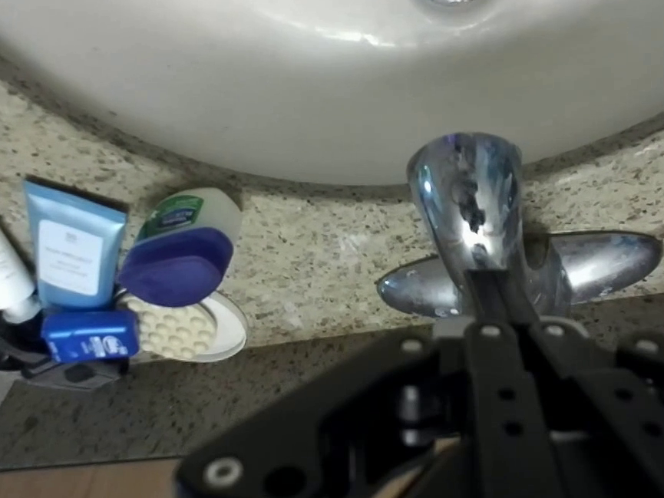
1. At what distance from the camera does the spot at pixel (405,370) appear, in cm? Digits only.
11.2
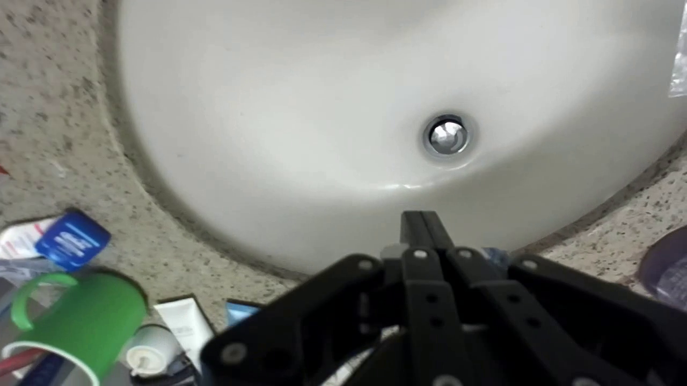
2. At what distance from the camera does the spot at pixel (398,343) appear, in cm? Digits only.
8.9
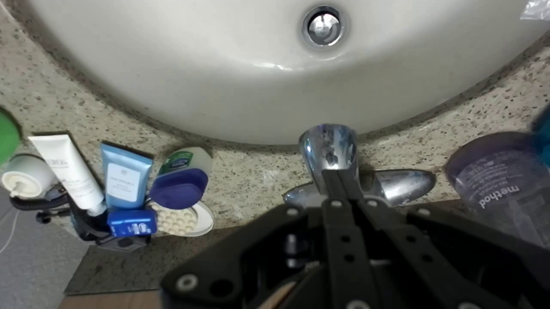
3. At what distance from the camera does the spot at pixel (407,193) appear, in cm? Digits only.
32.1
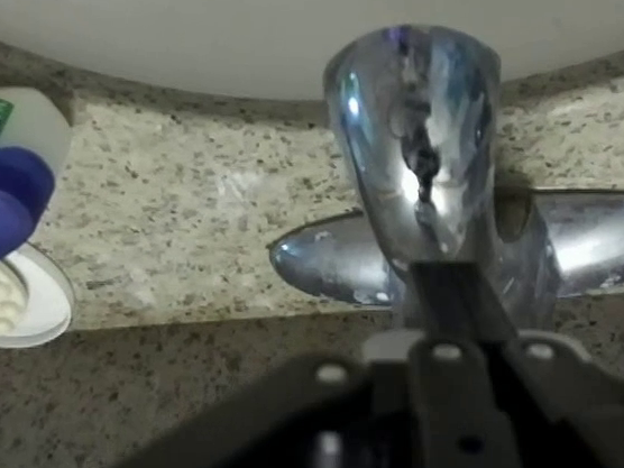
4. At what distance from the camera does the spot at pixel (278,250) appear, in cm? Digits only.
33.1
